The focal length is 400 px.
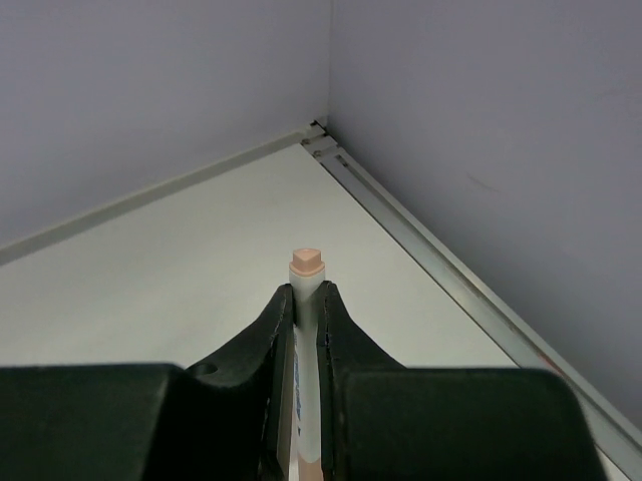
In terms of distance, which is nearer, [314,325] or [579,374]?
[314,325]

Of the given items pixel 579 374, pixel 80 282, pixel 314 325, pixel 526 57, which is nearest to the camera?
pixel 314 325

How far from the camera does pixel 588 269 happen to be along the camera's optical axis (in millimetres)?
324

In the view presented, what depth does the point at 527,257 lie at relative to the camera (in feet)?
1.220

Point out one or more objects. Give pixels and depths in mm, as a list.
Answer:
- pen [307,263]: 136 mm

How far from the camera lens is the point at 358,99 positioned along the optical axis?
0.492 metres

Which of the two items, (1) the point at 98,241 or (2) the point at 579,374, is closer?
(2) the point at 579,374

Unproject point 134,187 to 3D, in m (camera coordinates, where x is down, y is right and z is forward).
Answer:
(-0.067, -0.228, 0.479)

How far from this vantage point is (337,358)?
81 mm

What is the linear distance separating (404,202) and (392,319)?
0.585ft

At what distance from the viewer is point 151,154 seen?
1.513 feet

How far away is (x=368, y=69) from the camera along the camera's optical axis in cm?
45.0

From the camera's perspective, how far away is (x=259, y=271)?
401 millimetres

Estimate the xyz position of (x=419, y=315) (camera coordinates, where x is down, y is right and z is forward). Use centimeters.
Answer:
(6.7, 9.1, 37.2)

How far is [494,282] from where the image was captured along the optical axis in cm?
42.0

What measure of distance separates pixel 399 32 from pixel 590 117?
19.7cm

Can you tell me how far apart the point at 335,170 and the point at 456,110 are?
18.3 cm

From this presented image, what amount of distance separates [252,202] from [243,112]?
0.122 metres
